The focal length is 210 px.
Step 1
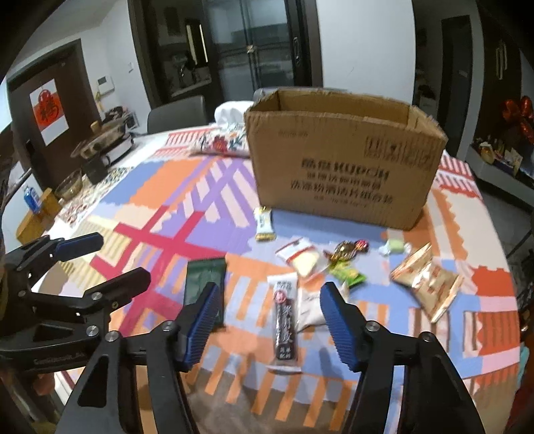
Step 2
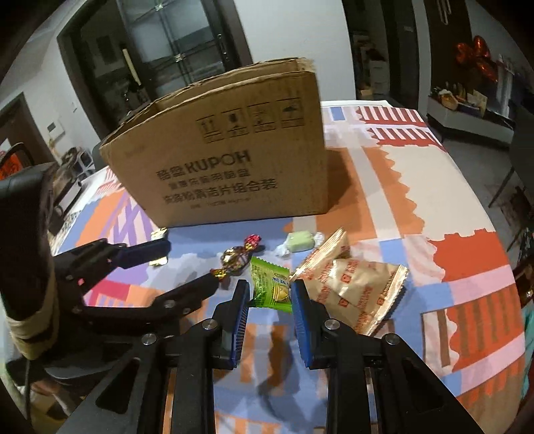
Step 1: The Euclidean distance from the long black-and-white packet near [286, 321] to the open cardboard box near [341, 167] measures eighteen centimetres.
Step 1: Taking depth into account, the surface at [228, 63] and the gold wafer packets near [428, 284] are one hundred seventy-three centimetres apart.
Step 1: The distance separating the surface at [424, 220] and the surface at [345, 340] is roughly twenty-nine centimetres.
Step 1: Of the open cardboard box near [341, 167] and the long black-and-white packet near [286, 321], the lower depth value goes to the long black-and-white packet.
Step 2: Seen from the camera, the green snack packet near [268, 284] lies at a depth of thirteen centimetres.
